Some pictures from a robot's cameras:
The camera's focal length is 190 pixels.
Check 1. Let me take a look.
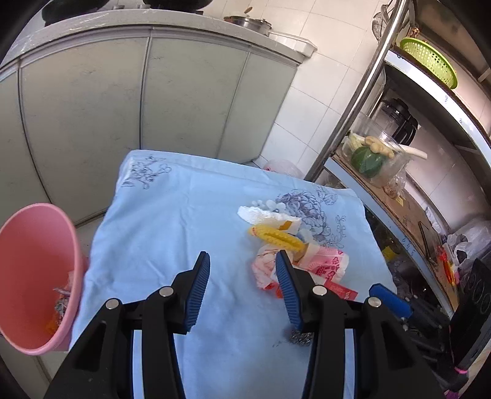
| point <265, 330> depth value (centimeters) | 18.6 |
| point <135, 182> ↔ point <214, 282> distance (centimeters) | 17.8 |
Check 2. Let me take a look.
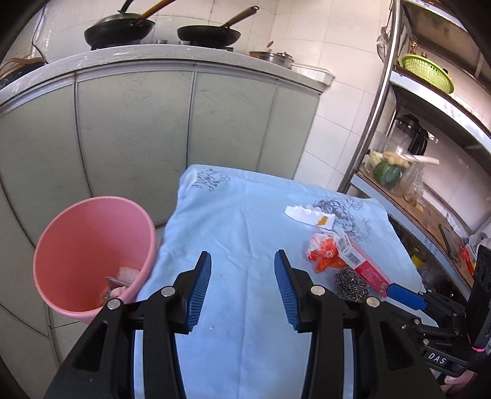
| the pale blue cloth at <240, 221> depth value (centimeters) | 31.6 |
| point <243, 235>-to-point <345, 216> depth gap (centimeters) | 9.9 |
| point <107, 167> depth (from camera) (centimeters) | 50.9 |
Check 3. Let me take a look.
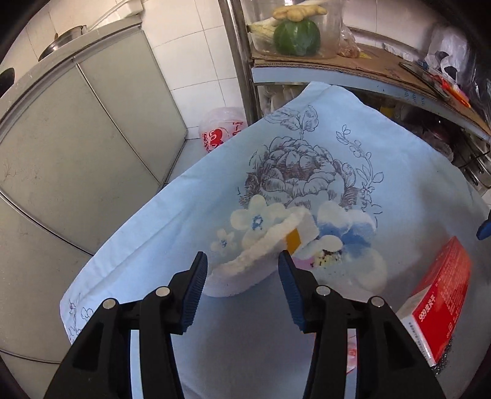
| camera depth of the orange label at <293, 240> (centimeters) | 13.2 |
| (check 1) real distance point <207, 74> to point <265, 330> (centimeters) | 72.6 |
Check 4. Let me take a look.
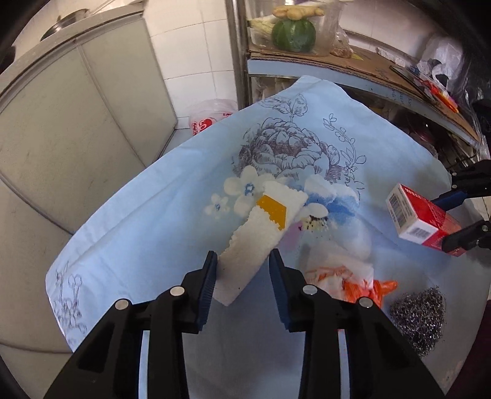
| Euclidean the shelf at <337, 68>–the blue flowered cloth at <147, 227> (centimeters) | 42.8 |
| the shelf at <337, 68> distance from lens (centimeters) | 27.1 |
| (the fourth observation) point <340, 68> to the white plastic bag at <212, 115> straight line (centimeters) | 56.8 |
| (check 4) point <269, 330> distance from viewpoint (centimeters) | 11.6 |
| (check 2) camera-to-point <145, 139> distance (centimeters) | 54.8 |
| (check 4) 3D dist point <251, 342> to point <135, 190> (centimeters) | 17.1 |
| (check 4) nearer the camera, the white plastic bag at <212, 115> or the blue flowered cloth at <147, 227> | blue flowered cloth |
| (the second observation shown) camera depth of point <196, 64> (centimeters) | 48.1 |
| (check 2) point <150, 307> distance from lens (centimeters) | 6.4 |
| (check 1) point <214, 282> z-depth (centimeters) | 21.0 |
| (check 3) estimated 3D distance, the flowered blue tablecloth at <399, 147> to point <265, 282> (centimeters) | 23.1 |
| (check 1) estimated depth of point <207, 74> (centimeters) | 54.2 |
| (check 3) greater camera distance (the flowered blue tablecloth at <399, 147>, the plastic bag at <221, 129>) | plastic bag |
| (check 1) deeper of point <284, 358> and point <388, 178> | point <388, 178> |
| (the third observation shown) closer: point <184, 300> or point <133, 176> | point <184, 300> |
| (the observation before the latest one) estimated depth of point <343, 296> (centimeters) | 12.0 |
